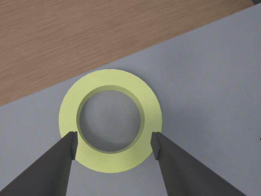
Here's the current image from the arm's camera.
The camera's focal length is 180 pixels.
Q1. Does the roll of tape @ column 144, row 106 appear on the left or right relative to the tool tip?
A1. right

Q2. How much more forward travel do the fingers need to be level with the roll of tape @ column 144, row 106? Answer in cm. A rough figure will do. Leave out the unit.
A2. 7

